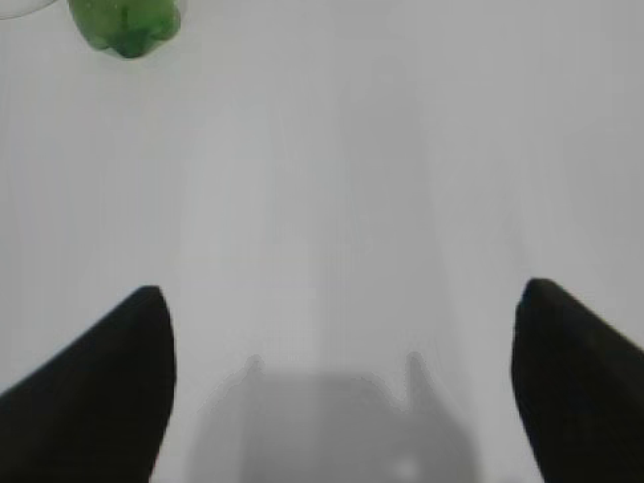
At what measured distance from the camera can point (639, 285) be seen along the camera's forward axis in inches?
12.11

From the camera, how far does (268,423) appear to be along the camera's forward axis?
0.943 feet

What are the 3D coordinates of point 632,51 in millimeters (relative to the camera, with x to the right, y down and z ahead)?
(189, -116, 384)

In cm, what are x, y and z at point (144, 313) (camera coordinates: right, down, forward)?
(-2.8, 1.1, 10.7)

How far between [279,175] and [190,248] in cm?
6.1

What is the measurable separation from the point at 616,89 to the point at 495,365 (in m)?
0.19

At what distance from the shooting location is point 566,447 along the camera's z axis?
10.0cm

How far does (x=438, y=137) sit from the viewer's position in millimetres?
359

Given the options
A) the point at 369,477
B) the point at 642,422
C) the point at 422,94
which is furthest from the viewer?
the point at 422,94

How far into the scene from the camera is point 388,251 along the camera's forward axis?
324 mm

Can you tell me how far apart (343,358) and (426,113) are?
0.503 feet

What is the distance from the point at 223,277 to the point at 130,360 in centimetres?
22.4

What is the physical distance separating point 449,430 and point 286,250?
4.53 inches

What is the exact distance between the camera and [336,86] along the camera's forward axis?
1.259 ft

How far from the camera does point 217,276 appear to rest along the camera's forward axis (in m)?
0.32

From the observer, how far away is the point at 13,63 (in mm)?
407

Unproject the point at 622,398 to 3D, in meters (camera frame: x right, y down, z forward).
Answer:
(0.037, 0.020, 0.081)

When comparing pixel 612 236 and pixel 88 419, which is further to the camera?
pixel 612 236

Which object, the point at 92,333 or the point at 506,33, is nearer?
the point at 92,333

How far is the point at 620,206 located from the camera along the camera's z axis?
1.081ft

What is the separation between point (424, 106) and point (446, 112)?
1.3cm

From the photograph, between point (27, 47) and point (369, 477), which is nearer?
point (369, 477)

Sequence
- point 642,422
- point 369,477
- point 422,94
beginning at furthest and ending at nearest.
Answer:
1. point 422,94
2. point 369,477
3. point 642,422
